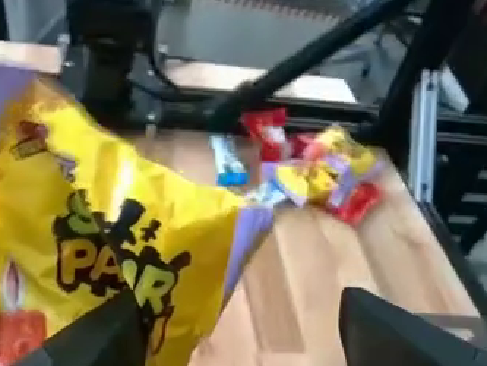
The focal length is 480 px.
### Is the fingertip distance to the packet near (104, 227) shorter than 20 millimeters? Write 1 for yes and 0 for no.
0

